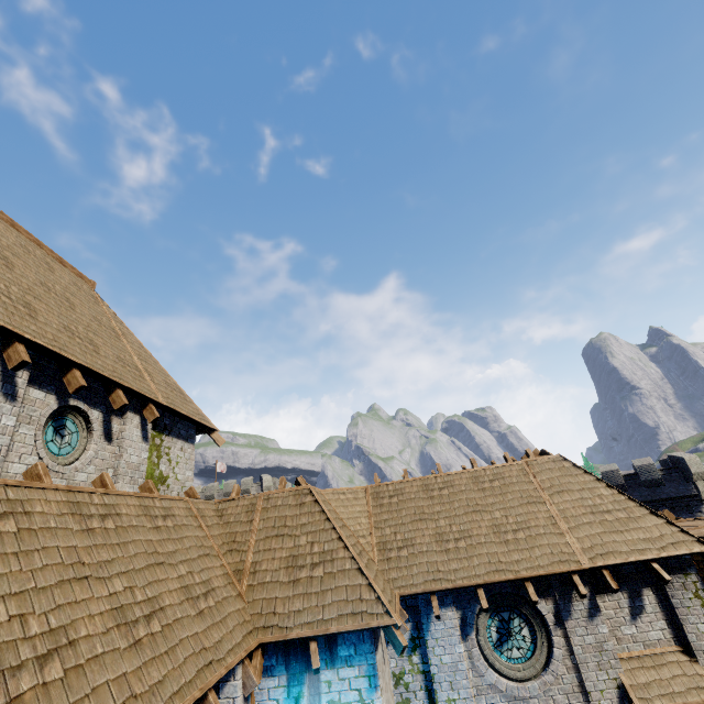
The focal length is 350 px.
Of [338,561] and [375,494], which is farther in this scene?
[375,494]

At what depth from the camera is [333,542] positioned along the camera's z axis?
29.9ft

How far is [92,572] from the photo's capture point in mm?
5266

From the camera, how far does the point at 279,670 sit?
25.2 ft

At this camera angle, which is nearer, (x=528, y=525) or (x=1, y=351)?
(x=1, y=351)

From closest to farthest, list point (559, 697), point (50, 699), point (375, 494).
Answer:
point (50, 699) → point (559, 697) → point (375, 494)

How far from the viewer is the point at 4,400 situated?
6523mm

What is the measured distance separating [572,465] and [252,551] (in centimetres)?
1105

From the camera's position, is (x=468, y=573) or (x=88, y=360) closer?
(x=88, y=360)

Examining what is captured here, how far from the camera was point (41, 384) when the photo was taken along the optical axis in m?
7.49

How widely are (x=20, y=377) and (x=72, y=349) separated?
1384 millimetres

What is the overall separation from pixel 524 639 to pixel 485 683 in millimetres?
1557

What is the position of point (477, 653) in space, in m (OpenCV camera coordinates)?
(3.44, 8.24, 9.61)

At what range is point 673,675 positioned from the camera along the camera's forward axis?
8898 millimetres

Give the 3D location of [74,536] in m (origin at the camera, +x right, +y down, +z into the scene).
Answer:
(-4.31, 2.86, 5.46)

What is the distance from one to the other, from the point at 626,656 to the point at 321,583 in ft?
27.7

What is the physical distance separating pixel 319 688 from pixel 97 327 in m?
11.0

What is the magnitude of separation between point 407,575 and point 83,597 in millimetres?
8422

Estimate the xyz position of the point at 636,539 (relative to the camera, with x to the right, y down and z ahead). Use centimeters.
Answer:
(824, 543, 1020)

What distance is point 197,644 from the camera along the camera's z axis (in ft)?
19.8

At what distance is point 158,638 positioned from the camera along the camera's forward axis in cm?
544

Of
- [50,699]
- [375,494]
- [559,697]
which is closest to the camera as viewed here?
[50,699]

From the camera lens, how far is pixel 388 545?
1131 centimetres
